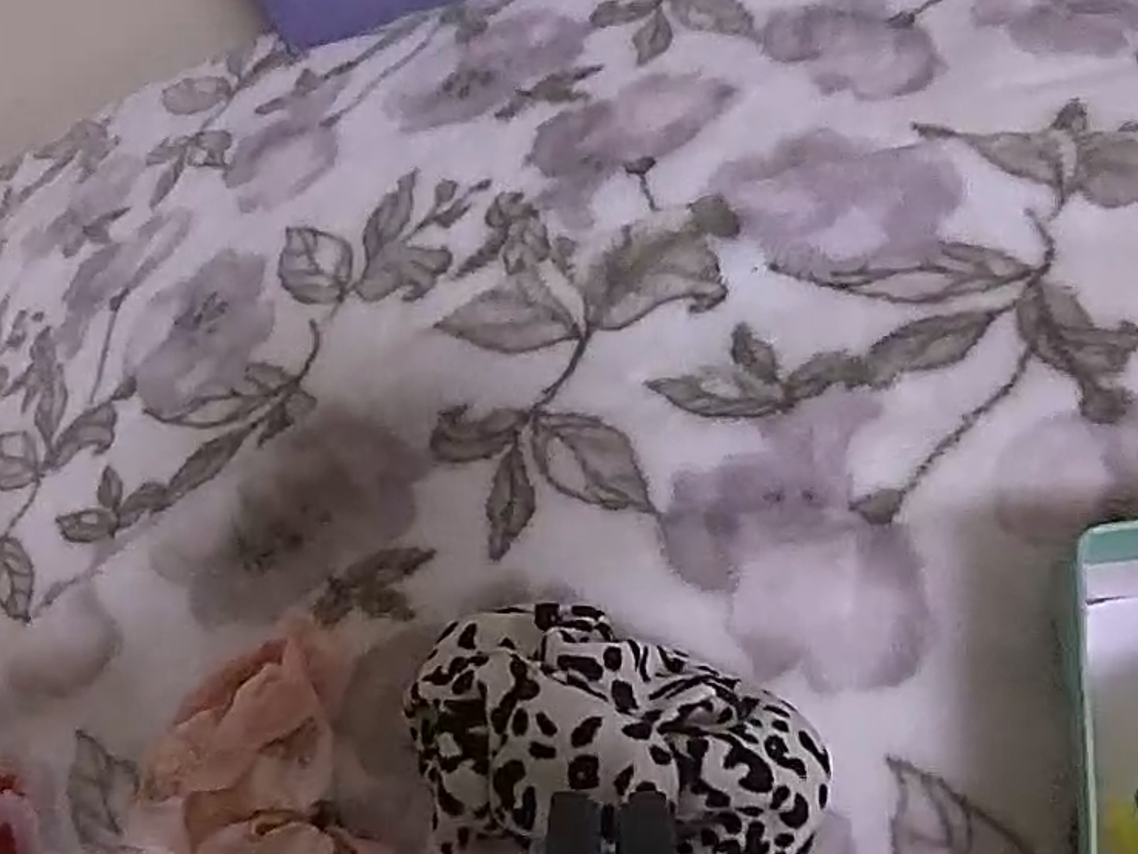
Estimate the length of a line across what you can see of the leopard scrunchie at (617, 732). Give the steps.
Real span ≈ 7.6 cm
Opposite edges: (406, 708), (823, 805)
Apparent span = √((823 − 406)² + (805 − 708)²) = 428 px
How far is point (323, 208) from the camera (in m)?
0.300
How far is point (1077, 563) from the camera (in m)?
0.143
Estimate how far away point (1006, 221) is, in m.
0.207
